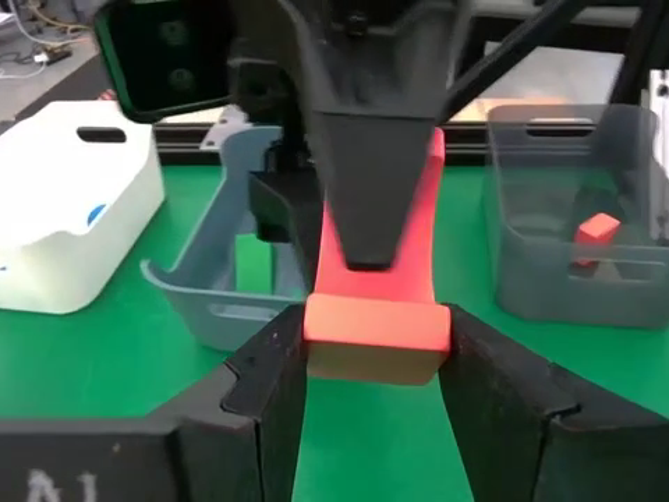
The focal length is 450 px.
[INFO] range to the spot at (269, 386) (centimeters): 6.7
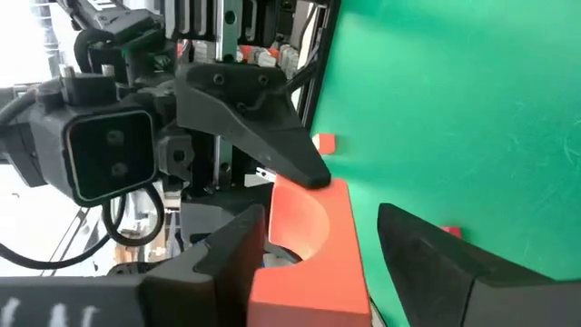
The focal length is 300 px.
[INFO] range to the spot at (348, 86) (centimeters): 47.5
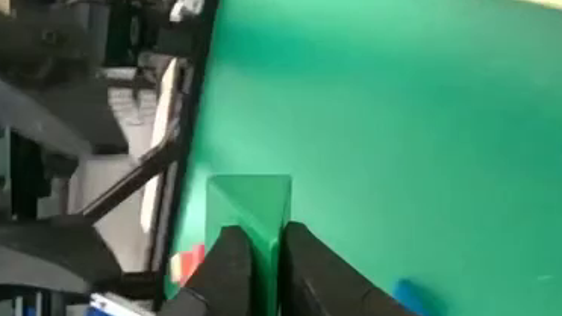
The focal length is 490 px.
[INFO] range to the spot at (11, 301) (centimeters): 17.6
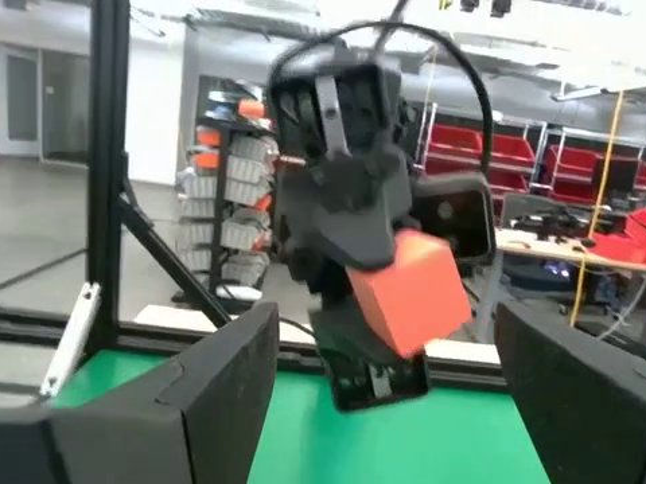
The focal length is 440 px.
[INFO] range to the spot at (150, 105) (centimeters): 455.0
